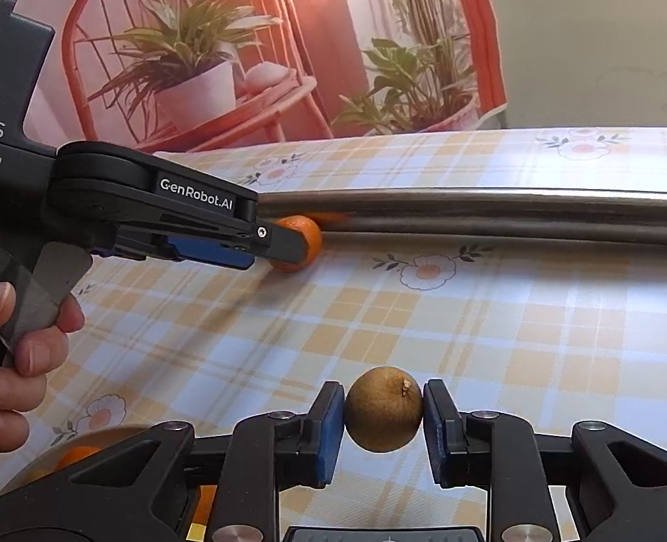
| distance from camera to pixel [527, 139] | 35.5 centimetres |
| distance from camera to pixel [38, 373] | 15.3 centimetres |
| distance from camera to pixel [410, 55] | 94.6 centimetres |
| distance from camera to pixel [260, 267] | 32.7 centimetres |
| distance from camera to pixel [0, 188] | 13.2 centimetres |
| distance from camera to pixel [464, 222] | 26.4 centimetres |
